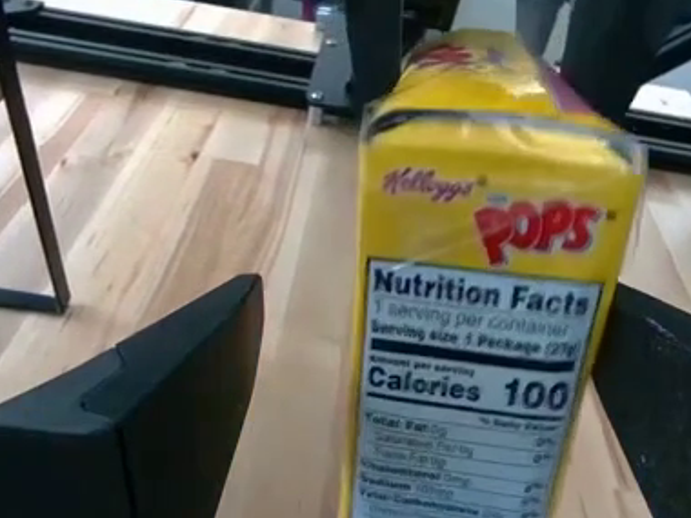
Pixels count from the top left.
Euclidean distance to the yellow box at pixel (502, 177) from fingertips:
1.4 inches
